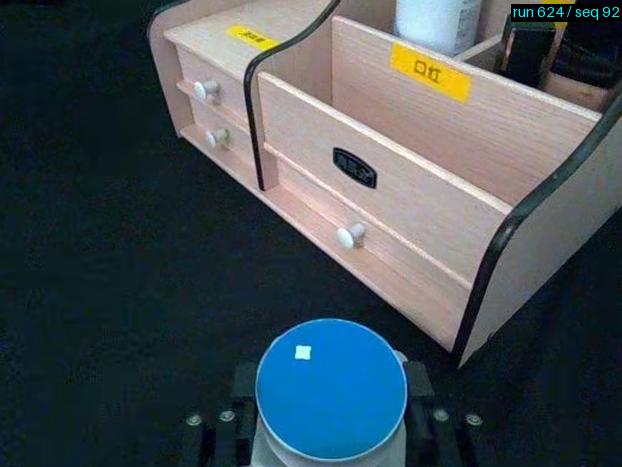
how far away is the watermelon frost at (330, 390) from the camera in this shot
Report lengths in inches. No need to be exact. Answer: Its depth is about 6 in.
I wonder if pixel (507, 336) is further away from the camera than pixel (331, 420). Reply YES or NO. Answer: YES
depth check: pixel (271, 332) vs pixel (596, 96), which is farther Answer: Pixel (271, 332), I'd say.
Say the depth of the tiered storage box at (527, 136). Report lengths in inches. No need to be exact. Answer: I'd estimate 8 in.
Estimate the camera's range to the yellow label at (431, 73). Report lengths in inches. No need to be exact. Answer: 9 in, roughly.
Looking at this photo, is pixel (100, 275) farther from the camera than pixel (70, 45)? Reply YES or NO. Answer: NO
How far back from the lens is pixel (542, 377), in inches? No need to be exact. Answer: It's about 9 in away.
